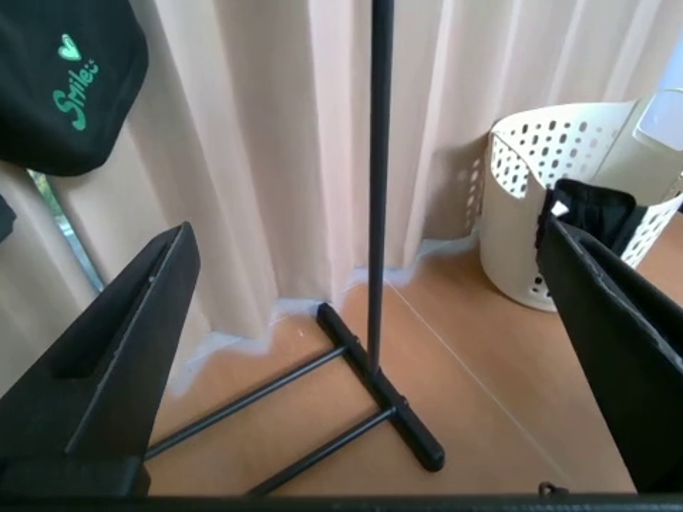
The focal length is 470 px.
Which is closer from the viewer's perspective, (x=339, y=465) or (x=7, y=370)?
(x=7, y=370)

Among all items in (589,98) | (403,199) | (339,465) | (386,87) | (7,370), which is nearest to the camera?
(386,87)

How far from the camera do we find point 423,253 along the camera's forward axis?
1176 millimetres

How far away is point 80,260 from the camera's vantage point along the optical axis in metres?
0.635

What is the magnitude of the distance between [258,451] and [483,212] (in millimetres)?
668

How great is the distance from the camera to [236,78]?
0.679m

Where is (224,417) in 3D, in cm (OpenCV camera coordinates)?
(-22.3, 30.5, 87.7)

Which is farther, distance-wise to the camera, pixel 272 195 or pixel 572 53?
pixel 572 53

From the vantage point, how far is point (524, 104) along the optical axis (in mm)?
1026

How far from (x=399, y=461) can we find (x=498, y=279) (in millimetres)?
464

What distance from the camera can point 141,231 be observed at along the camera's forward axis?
0.699 m

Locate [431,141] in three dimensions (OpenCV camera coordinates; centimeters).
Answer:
(17.8, -22.8, 92.5)

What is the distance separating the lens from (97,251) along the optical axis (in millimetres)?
630

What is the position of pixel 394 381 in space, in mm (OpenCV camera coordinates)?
(105, 249, 923)

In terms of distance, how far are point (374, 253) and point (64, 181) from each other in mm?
403

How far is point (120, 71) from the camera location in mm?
503

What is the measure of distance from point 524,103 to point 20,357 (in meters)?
1.070

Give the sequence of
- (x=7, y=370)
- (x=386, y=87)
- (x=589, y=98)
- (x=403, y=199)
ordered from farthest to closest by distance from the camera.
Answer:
(x=589, y=98) > (x=403, y=199) > (x=7, y=370) > (x=386, y=87)

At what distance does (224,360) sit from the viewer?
3.203 feet

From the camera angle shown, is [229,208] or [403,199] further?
[403,199]

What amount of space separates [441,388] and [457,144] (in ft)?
1.637

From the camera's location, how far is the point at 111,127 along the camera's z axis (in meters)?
0.498

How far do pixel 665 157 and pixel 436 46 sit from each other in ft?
1.920
